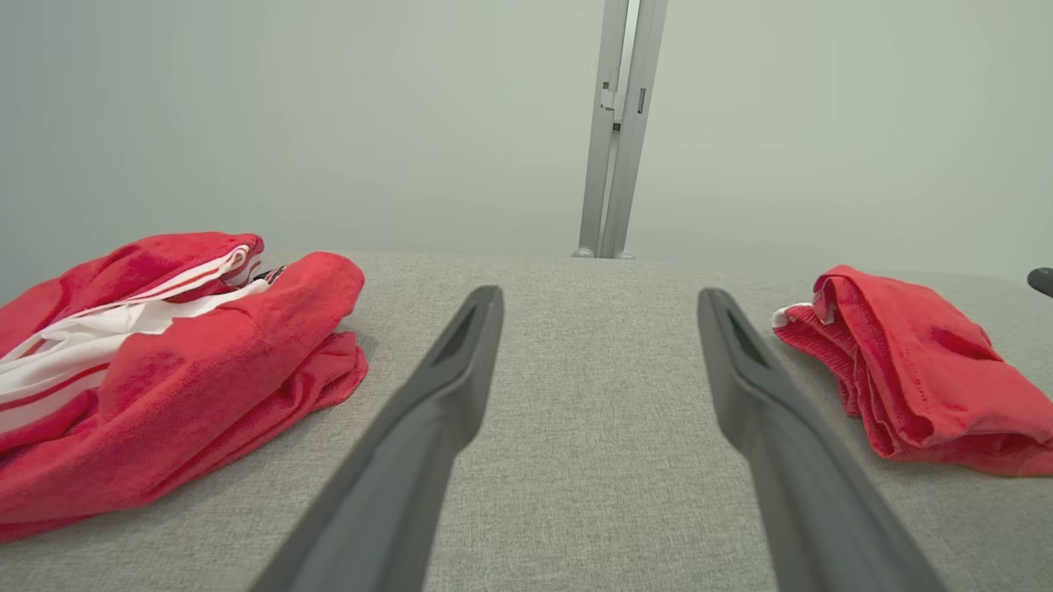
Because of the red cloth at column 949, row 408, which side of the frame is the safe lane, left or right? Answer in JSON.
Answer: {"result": "left"}
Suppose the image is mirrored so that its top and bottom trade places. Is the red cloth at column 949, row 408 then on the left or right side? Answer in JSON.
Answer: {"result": "right"}
